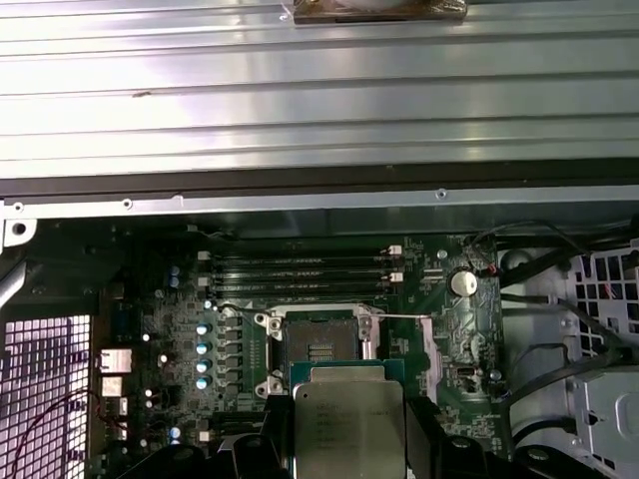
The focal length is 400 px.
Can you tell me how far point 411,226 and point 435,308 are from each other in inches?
2.85

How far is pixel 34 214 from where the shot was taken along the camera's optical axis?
174 millimetres

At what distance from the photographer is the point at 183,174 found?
174 millimetres

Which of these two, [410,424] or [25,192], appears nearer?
[410,424]

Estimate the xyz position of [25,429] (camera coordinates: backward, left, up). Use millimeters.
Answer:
(-219, 165, -104)

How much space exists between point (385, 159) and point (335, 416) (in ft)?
0.855

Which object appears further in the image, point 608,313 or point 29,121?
point 29,121

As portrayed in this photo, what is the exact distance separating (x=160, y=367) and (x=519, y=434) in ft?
0.932

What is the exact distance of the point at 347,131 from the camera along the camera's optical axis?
1.169ft

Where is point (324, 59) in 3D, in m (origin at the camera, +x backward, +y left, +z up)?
(-0.365, -0.005, 0.172)

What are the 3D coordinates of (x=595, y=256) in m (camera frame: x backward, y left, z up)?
(-0.290, -0.205, -0.009)

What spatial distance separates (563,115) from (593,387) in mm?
246

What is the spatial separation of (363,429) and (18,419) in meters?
0.200

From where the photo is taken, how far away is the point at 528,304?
1.061ft

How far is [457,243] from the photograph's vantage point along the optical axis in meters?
0.316

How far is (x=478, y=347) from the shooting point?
0.306 m

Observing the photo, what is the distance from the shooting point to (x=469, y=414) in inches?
11.81

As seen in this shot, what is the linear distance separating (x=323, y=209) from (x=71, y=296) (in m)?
0.181

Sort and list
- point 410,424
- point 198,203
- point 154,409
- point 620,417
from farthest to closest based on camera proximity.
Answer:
point 154,409 > point 620,417 > point 198,203 > point 410,424

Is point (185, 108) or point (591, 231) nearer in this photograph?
point (591, 231)

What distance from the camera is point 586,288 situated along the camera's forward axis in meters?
0.301

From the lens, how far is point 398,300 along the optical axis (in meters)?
0.312

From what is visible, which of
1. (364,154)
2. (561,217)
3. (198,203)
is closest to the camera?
(198,203)
